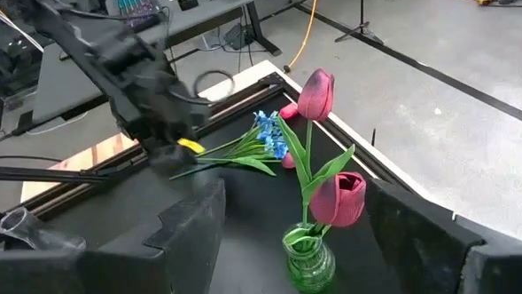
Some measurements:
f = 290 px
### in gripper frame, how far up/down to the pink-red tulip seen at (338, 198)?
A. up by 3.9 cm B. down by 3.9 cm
B. down by 3.9 cm

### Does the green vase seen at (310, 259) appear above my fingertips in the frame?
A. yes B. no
B. no

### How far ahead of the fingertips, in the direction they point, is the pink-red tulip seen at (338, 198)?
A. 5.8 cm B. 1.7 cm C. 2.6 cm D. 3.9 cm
A. 5.8 cm

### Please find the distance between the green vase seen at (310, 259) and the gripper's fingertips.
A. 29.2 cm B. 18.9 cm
A. 29.2 cm

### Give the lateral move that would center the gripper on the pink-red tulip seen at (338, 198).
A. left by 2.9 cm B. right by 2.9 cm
B. right by 2.9 cm

